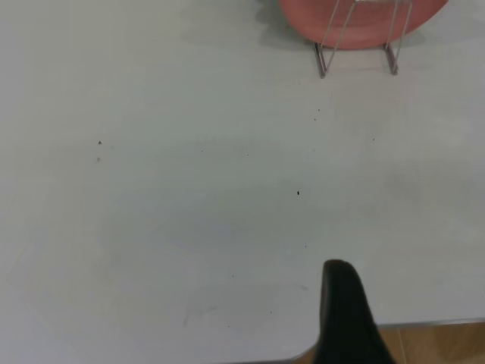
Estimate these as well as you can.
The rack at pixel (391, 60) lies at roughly 54 centimetres from the camera.
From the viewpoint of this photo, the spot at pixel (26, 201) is 46 centimetres away.
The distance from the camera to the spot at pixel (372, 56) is 55 centimetres.
